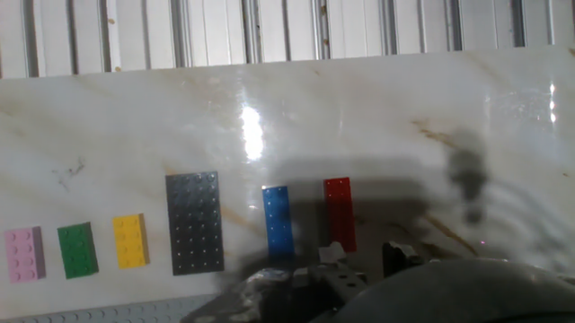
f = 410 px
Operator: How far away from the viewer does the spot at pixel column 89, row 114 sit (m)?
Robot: Approximately 0.258 m.
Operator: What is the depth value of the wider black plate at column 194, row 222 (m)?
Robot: Approximately 0.260 m.
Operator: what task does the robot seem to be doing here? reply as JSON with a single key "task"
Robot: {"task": "picking up or arranging toy building bricks"}
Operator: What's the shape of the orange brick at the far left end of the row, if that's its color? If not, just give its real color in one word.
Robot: Pink
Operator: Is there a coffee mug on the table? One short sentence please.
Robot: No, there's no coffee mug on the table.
